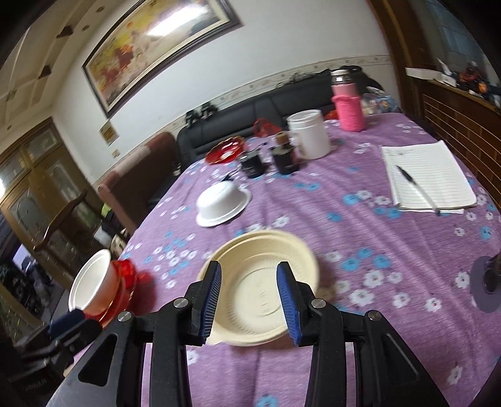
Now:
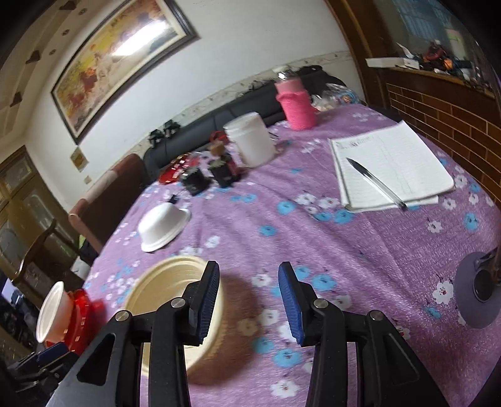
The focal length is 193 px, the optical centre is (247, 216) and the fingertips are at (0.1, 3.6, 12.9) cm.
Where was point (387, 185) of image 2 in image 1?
[427, 193]
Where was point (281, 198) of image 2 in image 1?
[345, 191]
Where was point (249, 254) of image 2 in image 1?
[318, 234]
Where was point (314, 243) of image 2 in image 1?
[376, 230]
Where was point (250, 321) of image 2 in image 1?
[325, 290]
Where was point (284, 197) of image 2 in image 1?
[347, 190]
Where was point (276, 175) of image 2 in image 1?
[335, 170]
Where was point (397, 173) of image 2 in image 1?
[435, 185]
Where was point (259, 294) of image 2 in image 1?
[331, 268]
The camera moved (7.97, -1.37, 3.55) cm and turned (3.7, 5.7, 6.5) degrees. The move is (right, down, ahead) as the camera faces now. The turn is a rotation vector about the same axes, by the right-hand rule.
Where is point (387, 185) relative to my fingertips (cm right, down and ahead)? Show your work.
Same point in image 1: (427, 193)
Lens distortion: too large to triangulate
Estimated depth: about 20.4 cm
Right of the camera: about 18.5 cm
Down from the camera: about -4.1 cm
From the fingertips = (right, down, depth) - fingertips = (18.5, -4.1, 20.4) - (0.1, 3.6, 12.9) = (18.4, -7.7, 7.5) cm
Would closing now pinch that exact spot? no
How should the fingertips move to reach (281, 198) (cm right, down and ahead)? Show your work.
Same point in image 1: (345, 191)
Lens distortion: too large to triangulate
Estimated depth: about 26.8 cm
Right of the camera = (x - centre x) * depth / focal length = (281 - 247) * 26.8 / 193 = 4.7 cm
Down from the camera = (y - centre y) * depth / focal length = (198 - 216) * 26.8 / 193 = -2.5 cm
From the fingertips = (right, down, depth) - fingertips = (4.7, -2.5, 26.8) - (0.1, 3.6, 12.9) = (4.6, -6.1, 13.9) cm
Would closing now pinch that exact spot? no
